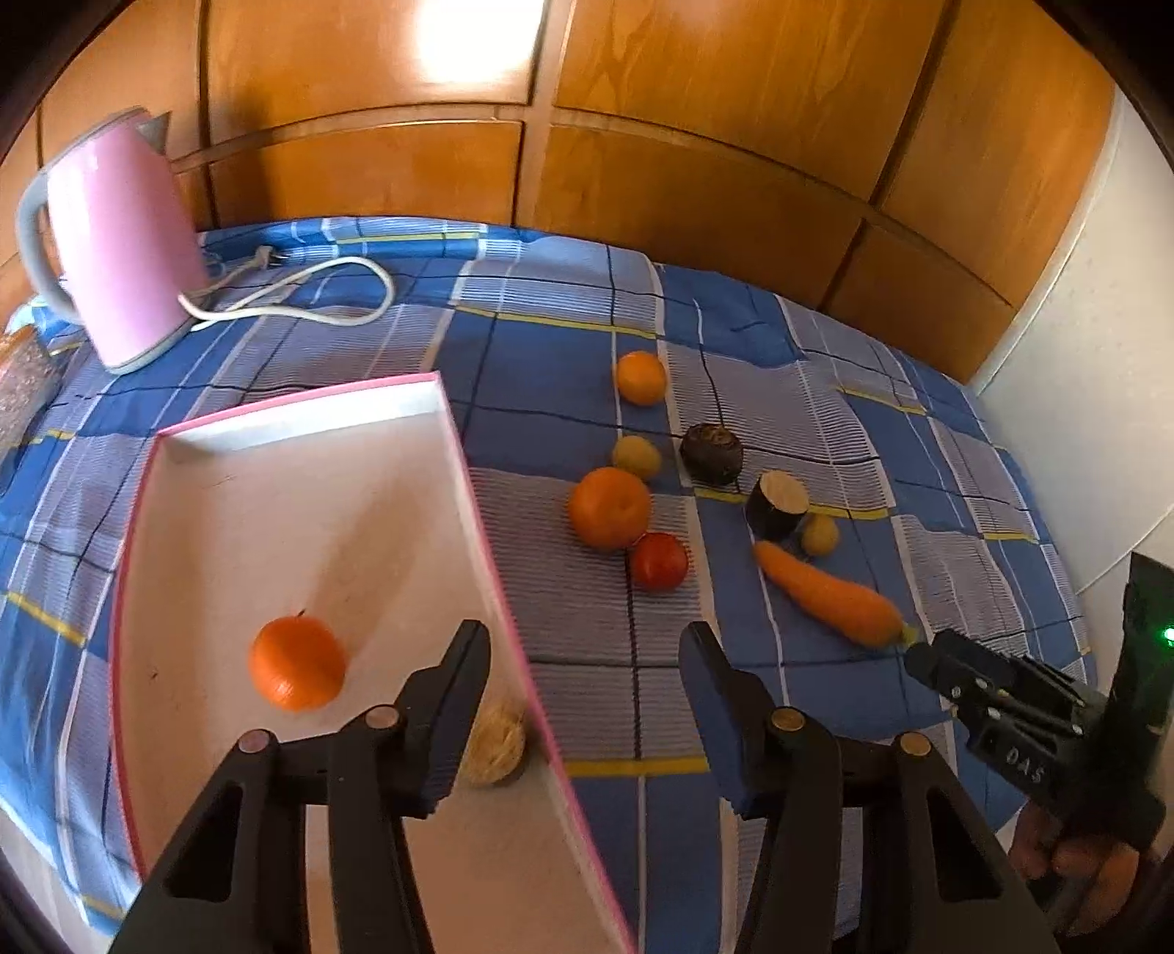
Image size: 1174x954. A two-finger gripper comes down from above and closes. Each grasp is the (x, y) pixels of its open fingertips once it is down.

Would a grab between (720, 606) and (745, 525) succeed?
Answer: No

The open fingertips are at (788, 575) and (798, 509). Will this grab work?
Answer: No

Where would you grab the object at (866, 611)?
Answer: [[840, 665], [855, 576]]

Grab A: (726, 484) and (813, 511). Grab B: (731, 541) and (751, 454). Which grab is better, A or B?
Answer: A

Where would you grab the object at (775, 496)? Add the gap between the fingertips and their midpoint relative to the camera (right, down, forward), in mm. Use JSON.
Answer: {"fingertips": [[735, 492], [805, 529]], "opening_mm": 52, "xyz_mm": [116, 0, 261]}

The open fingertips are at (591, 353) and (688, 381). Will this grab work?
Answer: No

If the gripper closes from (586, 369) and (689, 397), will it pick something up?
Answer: Yes

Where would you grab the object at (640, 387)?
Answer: [[599, 369], [677, 404]]

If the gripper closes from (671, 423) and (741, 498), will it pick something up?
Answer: No

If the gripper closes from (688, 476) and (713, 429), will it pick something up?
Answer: Yes

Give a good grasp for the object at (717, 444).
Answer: [[671, 459], [748, 456]]

